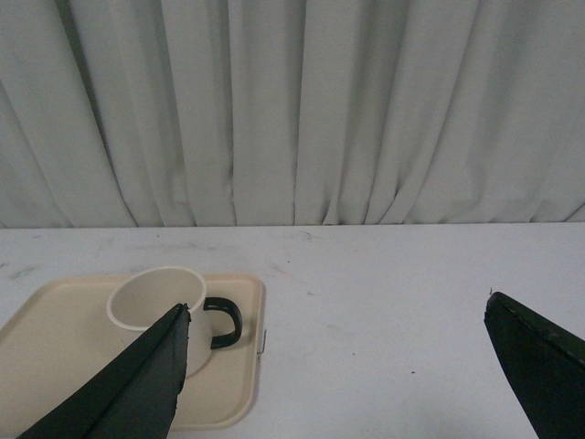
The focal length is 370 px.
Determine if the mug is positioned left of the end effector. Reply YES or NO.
YES
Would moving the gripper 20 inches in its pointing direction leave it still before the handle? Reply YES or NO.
NO
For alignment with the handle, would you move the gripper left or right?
Left
